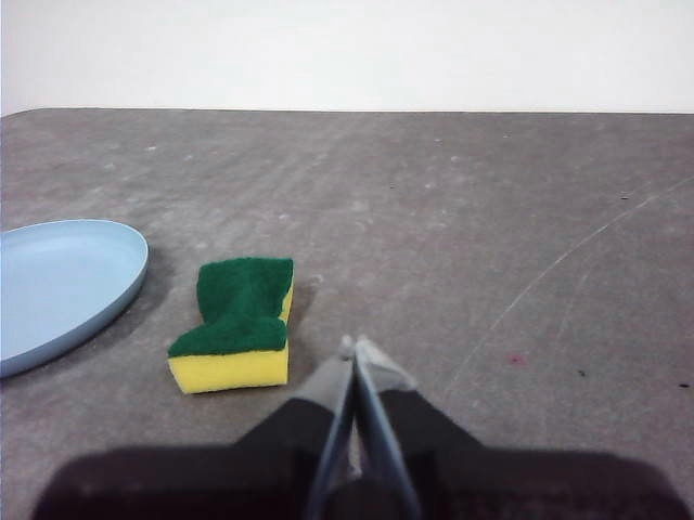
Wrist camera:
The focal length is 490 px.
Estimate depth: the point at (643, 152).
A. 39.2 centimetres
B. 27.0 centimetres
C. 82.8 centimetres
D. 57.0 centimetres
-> D
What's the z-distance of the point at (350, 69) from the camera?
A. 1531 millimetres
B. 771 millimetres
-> B
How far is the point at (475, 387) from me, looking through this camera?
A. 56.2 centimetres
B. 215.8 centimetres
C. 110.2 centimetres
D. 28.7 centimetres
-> D
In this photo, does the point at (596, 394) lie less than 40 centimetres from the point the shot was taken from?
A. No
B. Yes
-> B
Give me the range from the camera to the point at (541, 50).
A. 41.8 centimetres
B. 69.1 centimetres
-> B
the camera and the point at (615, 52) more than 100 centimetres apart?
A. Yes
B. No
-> B
